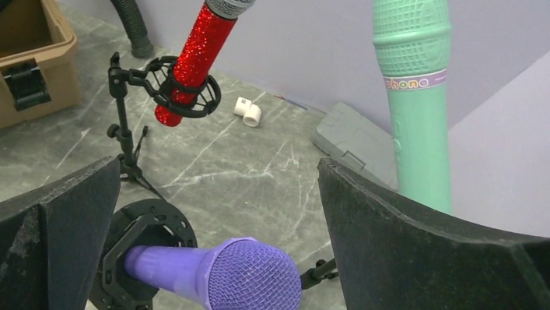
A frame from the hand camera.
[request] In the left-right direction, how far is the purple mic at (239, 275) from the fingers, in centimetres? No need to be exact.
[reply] Right: 1cm.
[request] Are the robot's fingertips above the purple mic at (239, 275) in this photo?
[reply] Yes.
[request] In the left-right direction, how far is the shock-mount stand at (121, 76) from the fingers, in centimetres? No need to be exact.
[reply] Left: 12cm.
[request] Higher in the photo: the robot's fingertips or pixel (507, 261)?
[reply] The robot's fingertips.
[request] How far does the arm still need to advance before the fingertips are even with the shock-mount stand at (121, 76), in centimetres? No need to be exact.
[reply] ~20cm.
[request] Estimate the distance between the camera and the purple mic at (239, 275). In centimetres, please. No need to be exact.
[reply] ~17cm.
